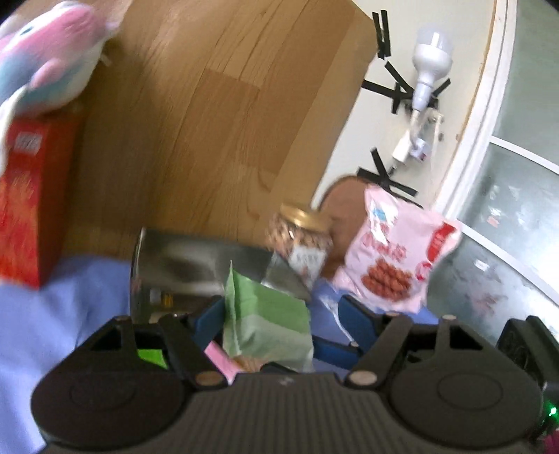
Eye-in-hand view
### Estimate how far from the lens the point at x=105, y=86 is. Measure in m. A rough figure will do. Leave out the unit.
0.24

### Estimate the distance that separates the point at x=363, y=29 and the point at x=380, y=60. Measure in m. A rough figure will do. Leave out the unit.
0.08

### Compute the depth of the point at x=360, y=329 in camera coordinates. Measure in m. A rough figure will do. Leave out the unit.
0.12

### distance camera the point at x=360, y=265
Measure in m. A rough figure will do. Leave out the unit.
0.53

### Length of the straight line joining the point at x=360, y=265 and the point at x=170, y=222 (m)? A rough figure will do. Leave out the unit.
0.37

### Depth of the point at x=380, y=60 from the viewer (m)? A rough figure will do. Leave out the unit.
0.39

